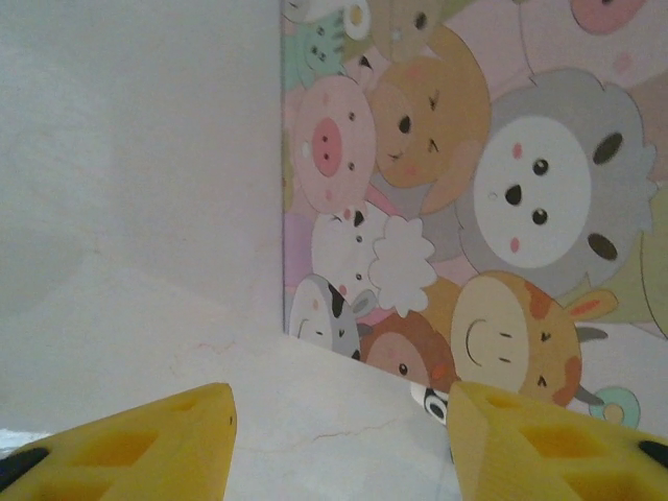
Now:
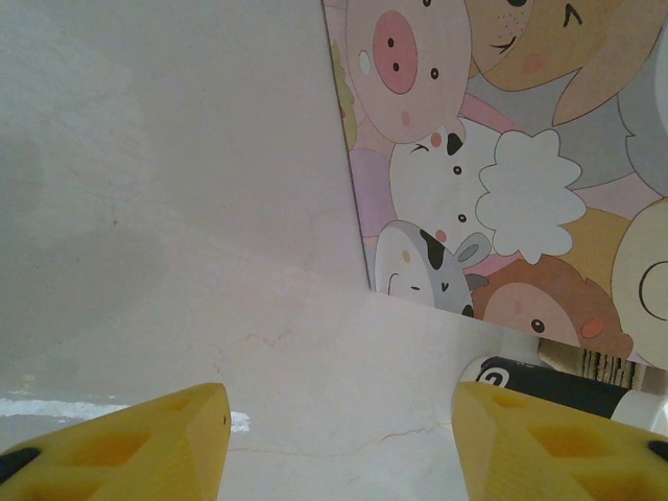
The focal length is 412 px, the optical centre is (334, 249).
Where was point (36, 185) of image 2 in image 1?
[39, 224]
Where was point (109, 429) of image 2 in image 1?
on the gripper
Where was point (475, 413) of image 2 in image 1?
on the gripper
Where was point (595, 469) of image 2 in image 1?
on the gripper
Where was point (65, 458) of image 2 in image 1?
on the gripper
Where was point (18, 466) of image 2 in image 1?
on the gripper
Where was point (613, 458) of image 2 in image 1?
on the gripper
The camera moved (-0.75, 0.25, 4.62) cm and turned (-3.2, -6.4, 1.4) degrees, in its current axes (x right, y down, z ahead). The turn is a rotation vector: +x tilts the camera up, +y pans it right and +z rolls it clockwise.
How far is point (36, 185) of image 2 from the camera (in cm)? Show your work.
Match in image 1: (39, 224)
Lens distortion: small
Corrected for the turn = (39, 224) rotated by (3.2, 6.4, -1.4) degrees = (102, 210)
Shift in x = 102 - 36 = 66 px
Pixels from centre = 102 - 334 = -232 px
Depth = (focal length * move right - pixels from centre * move ahead) / shift = (412 * (-0.75) - (-232) * 4.62) / 66 = (-309 - (-1071.84)) / 66 = 762.84 / 66 = 11.6 cm
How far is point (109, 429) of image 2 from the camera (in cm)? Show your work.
Match in image 1: it moves with the camera, so can't triangulate
Depth: about 7.0 cm
